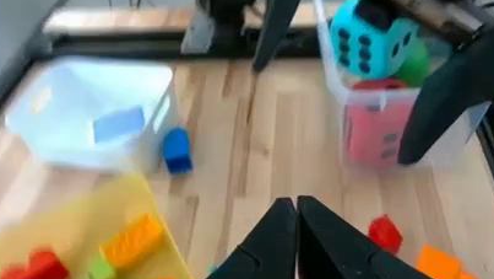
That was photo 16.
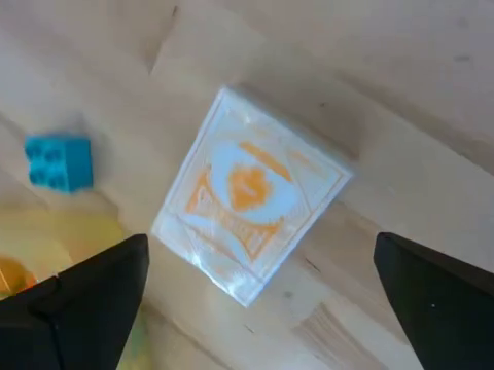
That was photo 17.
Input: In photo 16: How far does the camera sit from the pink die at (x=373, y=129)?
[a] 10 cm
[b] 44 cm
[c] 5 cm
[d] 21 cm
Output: [b] 44 cm
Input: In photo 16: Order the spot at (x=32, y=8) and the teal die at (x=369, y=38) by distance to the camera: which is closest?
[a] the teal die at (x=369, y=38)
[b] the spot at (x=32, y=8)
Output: [a] the teal die at (x=369, y=38)
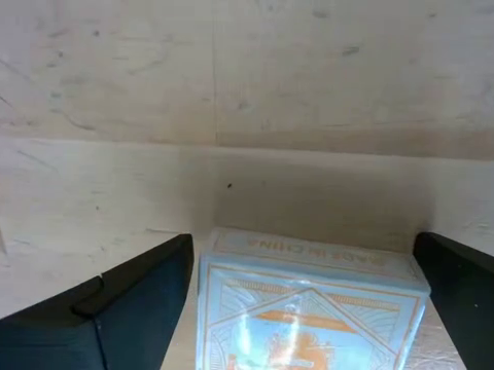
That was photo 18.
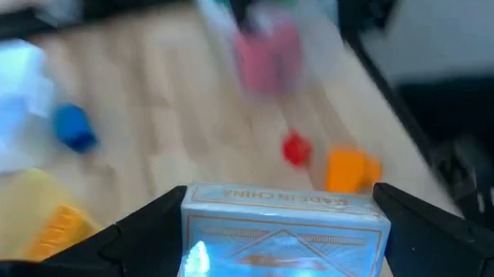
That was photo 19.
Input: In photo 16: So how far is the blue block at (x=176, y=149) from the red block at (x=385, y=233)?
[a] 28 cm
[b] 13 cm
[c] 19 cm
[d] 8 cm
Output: [a] 28 cm
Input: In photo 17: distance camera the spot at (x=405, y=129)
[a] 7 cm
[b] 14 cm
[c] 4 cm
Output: [b] 14 cm
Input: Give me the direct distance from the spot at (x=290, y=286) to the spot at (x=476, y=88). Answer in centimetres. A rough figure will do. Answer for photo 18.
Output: 7 cm
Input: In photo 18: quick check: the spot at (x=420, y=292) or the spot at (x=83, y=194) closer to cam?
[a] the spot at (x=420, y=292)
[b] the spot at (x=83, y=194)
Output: [a] the spot at (x=420, y=292)
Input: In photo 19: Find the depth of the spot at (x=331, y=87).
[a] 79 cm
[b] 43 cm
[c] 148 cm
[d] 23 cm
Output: [b] 43 cm
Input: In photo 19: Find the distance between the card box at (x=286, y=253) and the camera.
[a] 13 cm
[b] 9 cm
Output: [b] 9 cm
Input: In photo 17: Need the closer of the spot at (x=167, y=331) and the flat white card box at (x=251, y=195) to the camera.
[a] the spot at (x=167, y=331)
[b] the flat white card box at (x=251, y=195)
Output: [b] the flat white card box at (x=251, y=195)
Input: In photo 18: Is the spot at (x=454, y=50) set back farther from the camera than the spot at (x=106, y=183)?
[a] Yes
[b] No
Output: [b] No
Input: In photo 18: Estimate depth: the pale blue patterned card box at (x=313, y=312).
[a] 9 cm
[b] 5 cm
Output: [a] 9 cm
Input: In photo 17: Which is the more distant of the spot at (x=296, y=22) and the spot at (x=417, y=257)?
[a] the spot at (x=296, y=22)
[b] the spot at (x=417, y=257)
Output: [a] the spot at (x=296, y=22)
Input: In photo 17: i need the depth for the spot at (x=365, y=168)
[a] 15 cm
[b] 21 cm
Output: [a] 15 cm
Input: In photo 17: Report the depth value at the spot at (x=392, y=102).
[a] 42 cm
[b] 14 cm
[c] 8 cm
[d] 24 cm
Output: [b] 14 cm
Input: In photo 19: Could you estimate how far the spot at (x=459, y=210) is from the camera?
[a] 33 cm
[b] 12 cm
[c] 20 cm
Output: [a] 33 cm
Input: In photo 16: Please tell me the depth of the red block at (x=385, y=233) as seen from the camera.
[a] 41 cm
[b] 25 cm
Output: [a] 41 cm
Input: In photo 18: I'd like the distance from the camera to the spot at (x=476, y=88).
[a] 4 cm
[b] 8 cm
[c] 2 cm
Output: [b] 8 cm
